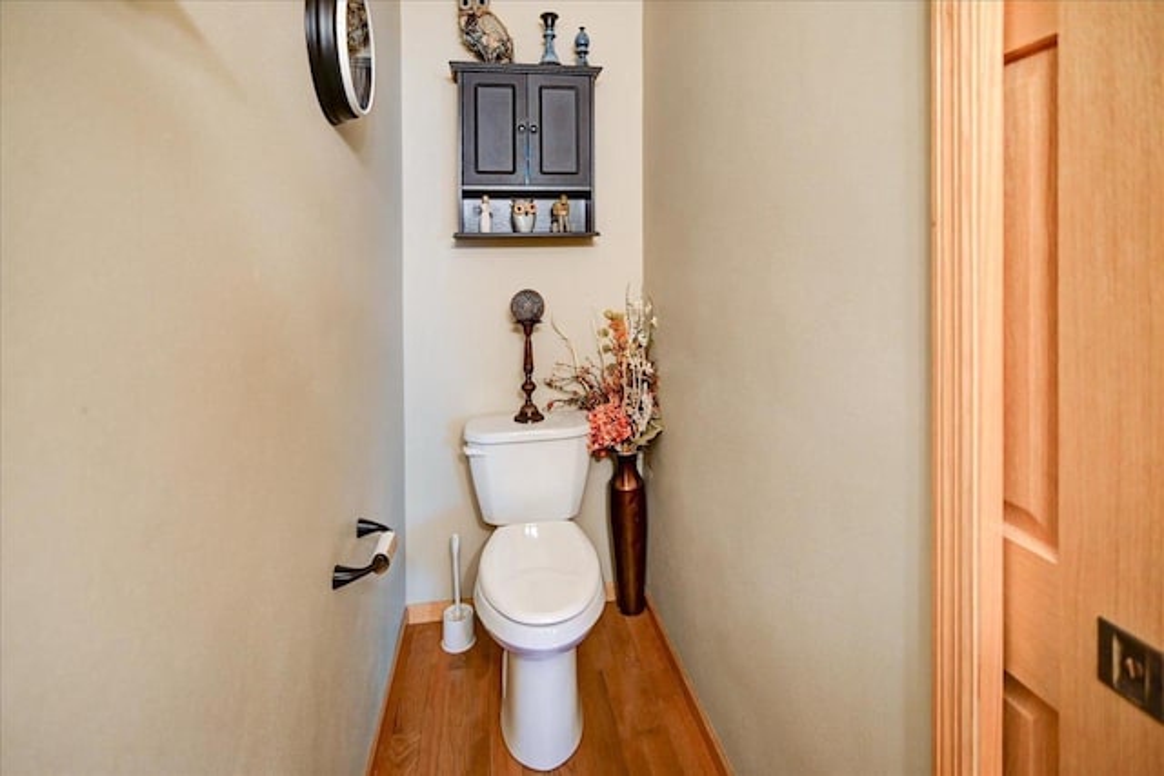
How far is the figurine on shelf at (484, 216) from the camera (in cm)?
194.1
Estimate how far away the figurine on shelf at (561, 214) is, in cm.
196.2
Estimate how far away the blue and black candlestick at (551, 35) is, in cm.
188.2
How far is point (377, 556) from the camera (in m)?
1.127
